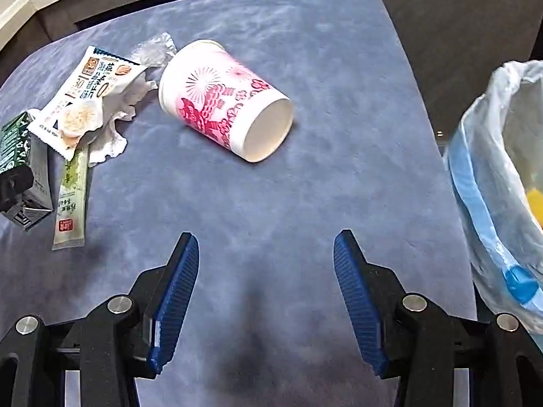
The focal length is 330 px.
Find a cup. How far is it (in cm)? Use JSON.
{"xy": [228, 104], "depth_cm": 20.8}
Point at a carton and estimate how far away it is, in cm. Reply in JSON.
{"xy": [20, 147], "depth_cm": 24.4}
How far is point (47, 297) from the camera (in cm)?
20.1
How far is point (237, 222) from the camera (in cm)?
21.2
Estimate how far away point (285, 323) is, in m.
0.167
